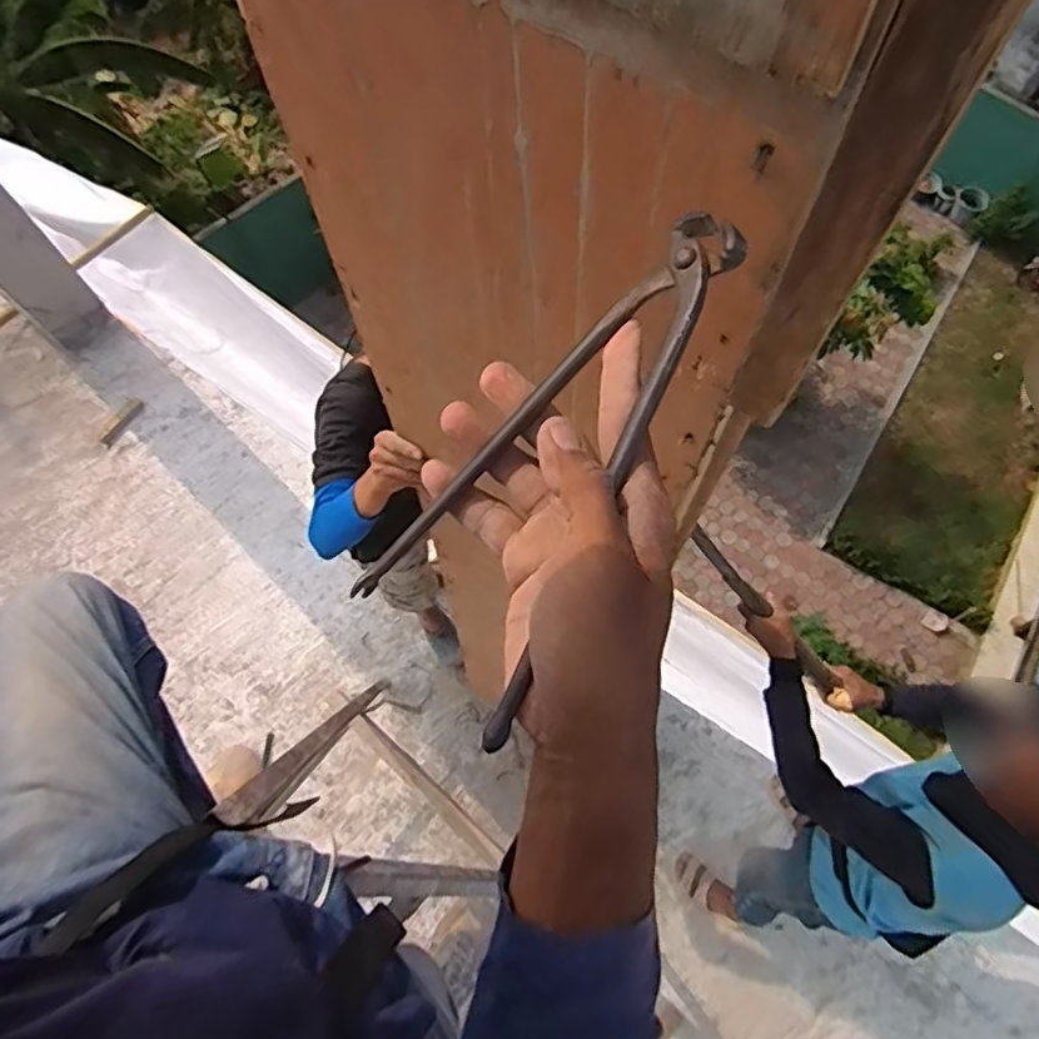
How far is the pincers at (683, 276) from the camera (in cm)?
31.2
